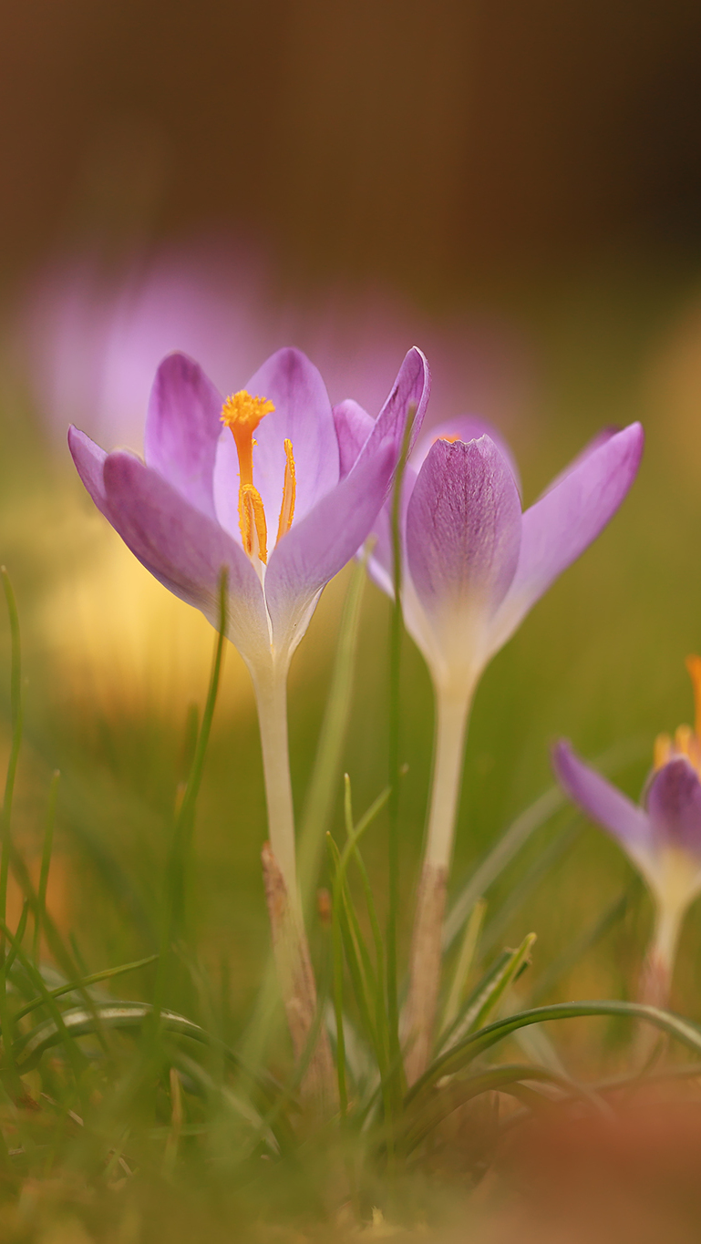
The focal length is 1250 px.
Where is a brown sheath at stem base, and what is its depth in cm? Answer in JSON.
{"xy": [296, 981], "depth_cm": 17.8}
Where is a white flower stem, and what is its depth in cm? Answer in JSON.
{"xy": [288, 892], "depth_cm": 17.9}
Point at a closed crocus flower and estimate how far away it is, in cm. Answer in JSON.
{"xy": [476, 606], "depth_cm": 19.2}
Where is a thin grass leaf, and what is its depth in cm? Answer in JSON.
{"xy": [395, 765], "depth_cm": 16.8}
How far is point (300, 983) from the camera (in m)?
0.178
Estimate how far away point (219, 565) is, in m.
0.165
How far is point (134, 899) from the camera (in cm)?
24.0
